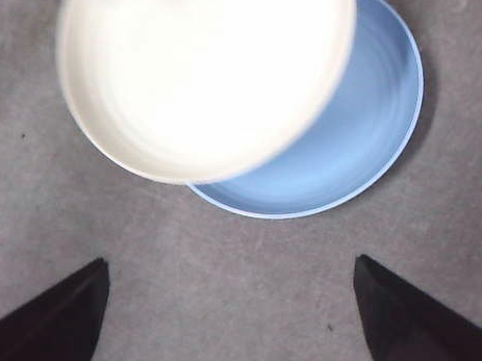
If this image were split down the middle into two tiles, which tile would lack the part of the blue plate at (358, 137), left or right?
left
To keep the part of the blue plate at (358, 137) in view, which half of the photo should you cover, the right or left?
left
